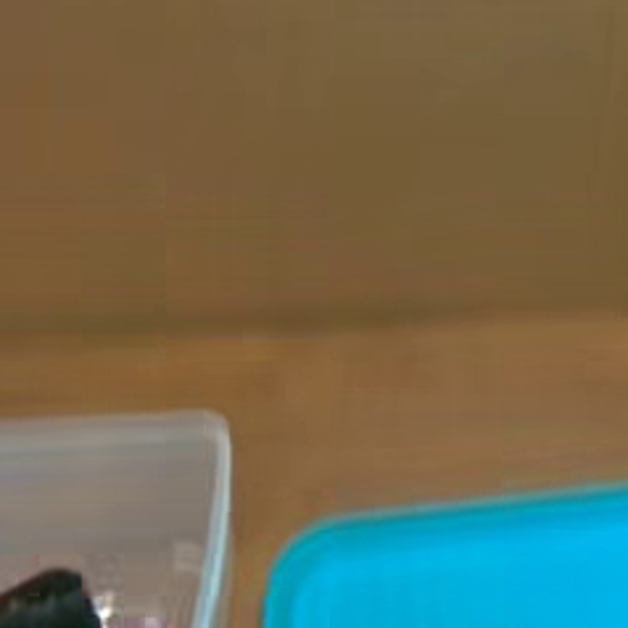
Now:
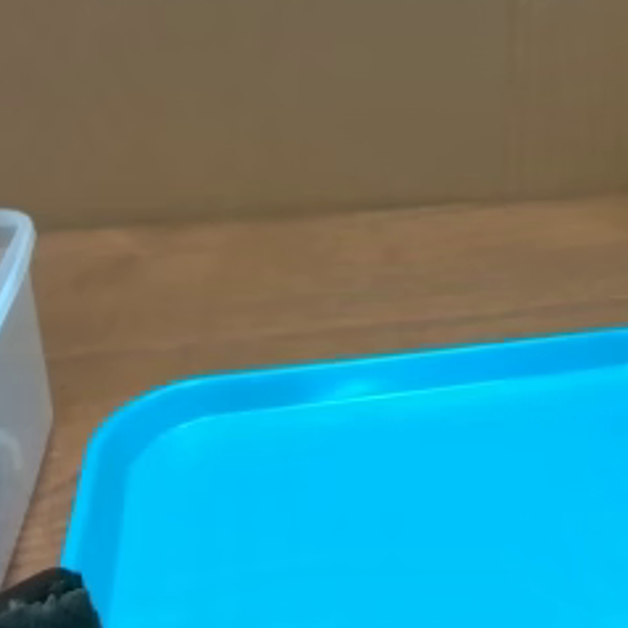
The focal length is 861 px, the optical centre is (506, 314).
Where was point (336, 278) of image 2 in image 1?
[437, 400]
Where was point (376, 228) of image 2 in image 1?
[468, 341]
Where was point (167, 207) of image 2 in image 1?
[300, 313]
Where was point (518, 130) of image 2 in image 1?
[592, 256]
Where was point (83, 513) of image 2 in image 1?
out of view
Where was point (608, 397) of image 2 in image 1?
out of view
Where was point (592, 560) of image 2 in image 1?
out of view
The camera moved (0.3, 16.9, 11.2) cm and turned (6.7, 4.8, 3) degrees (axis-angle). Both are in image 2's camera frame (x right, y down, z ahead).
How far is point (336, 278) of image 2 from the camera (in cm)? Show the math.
In image 1: (437, 400)
Lens distortion: small
Without the rotation = (437, 400) rotated by (-6.7, -4.8, -3) degrees = (369, 510)
Disparity in y = 510 - 278 = 232 px
Pixels from centre = 510 - 314 = 196 px
Depth = (focal length * move down - pixels from centre * move ahead) / disparity = (861 * 16.9 - 196 * 11.2) / 232 = (14550.9 - 2195.2) / 232 = 12355.7 / 232 = 53.3 cm
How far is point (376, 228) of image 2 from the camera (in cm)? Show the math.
In image 1: (468, 341)
Lens distortion: small
Without the rotation = (468, 341) rotated by (-6.7, -4.8, -3) degrees = (399, 447)
Disparity in y = 447 - 228 = 219 px
Pixels from centre = 447 - 314 = 133 px
Depth = (focal length * move down - pixels from centre * move ahead) / disparity = (861 * 16.9 - 133 * 11.2) / 219 = (14550.9 - 1489.6) / 219 = 13061.3 / 219 = 59.6 cm
